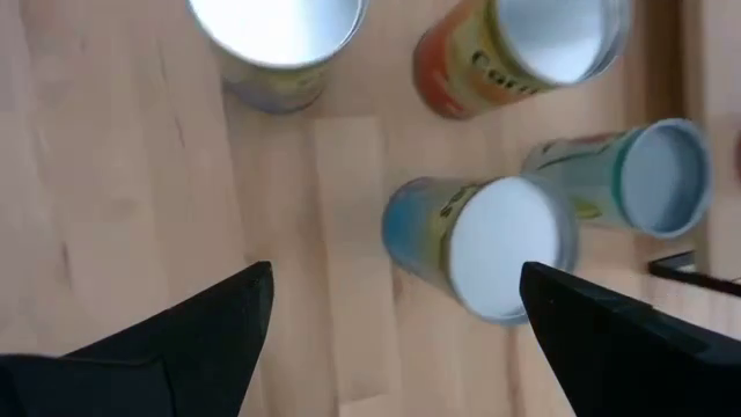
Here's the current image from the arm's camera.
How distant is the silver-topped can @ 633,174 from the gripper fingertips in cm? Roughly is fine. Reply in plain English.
Straight-line range from the fingertips to the silver-topped can @ 633,174: 16 centimeters.

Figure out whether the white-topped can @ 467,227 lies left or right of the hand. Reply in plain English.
To grasp the white-topped can @ 467,227, the jaws have to slide right.

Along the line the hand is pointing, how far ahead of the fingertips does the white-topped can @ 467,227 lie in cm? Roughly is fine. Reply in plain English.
The approach-axis offset between the TCP and the white-topped can @ 467,227 is 4 centimeters.

